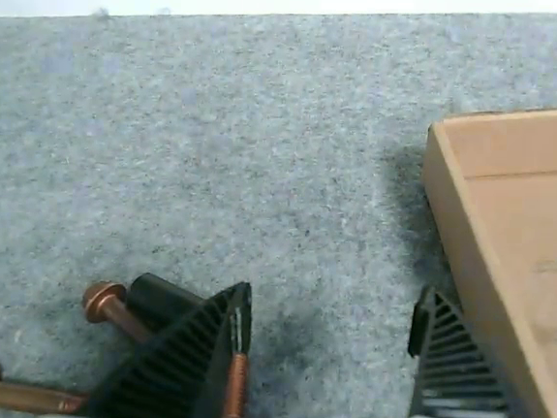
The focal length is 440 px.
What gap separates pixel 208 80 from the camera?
1.078 ft

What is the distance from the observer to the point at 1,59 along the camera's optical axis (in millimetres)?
374

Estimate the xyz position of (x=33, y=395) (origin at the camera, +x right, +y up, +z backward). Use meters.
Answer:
(-0.094, -0.072, -0.169)

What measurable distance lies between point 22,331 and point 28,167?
11.9cm

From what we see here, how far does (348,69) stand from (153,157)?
0.157m

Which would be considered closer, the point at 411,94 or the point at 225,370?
the point at 225,370

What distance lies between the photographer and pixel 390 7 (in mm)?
378

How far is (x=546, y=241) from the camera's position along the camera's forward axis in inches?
8.10

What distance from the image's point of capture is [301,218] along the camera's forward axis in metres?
0.229

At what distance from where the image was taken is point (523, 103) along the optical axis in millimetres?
282

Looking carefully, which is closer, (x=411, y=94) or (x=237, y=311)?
(x=237, y=311)

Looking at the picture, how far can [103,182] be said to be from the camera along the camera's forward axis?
260mm

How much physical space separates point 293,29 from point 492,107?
17.6cm

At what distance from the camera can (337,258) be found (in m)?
0.211

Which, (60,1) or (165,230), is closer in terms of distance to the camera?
(165,230)

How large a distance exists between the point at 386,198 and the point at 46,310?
176mm

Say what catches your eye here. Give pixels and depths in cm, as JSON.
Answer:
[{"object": "sleeved bolt", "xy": [122, 315], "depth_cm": 18.9}, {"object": "box", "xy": [508, 203], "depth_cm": 22.3}]

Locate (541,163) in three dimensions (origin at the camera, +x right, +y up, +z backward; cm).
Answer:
(13.9, 2.4, -22.9)
